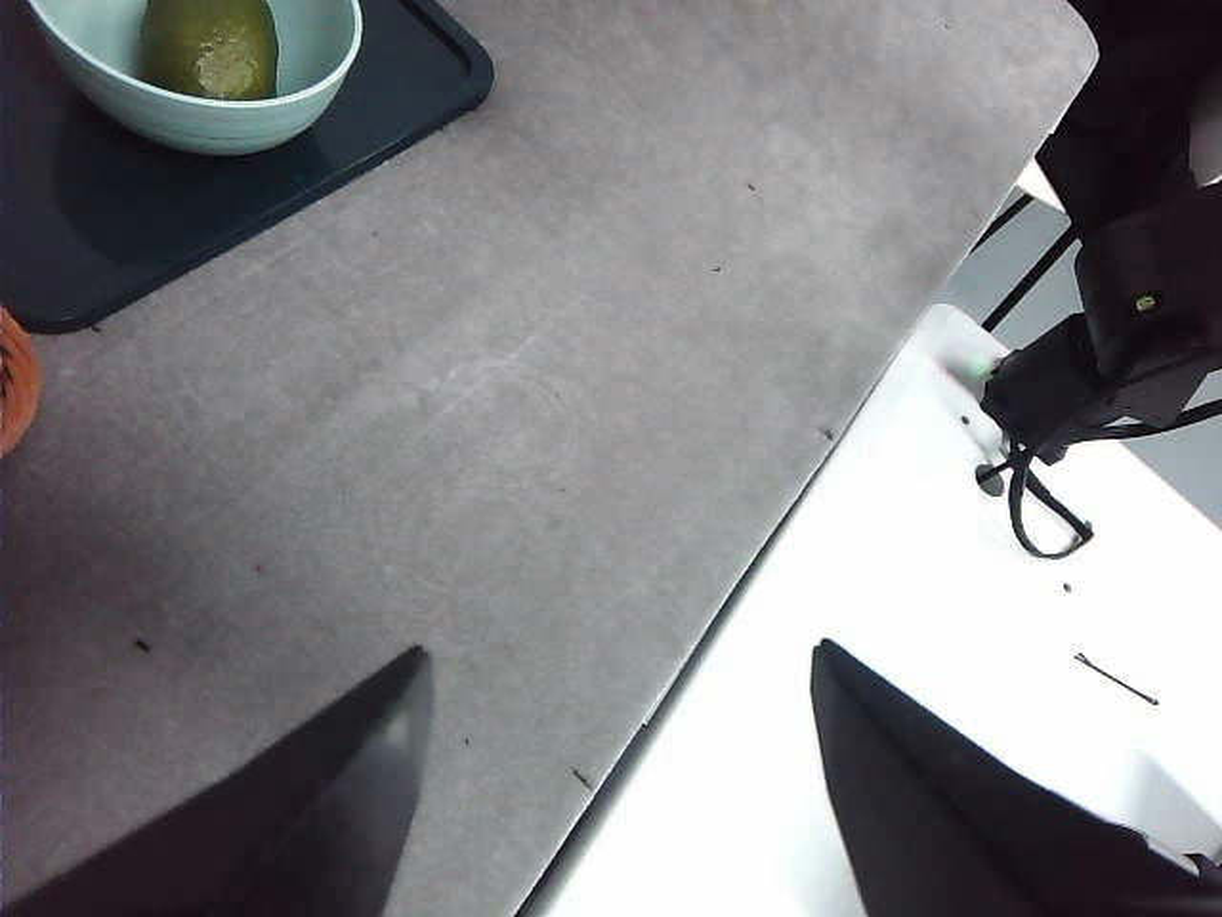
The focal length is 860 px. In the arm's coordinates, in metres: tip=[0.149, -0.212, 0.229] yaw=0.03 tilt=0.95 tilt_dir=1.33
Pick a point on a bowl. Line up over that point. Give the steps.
Bowl: pixel (287, 106)
Spot straight below the gripper: (411, 850)
Gap right in the picture ~ -0.088 m
Gap up in the picture ~ 0.254 m
Picture right, in the arm's axes = (cos(yaw), sin(yaw)) = (cos(0.03), sin(0.03)) = (1.000, 0.030)
Picture up, in the arm's axes = (-sin(yaw), cos(yaw)) = (-0.030, 1.000)
Move = gap right * picture right + gap up * picture up = -0.088 * (1.000, 0.030) + 0.254 * (-0.030, 1.000) = (-0.096, 0.251) m
Goal = tip + move = (0.149, -0.212) + (-0.096, 0.251) = (0.053, 0.039) m
Distance to move = sqrt((-0.096)**2 + 0.251**2) = 0.269 m
Lined up already (within 0.02 m)? 0.269 >= 0.02, so no
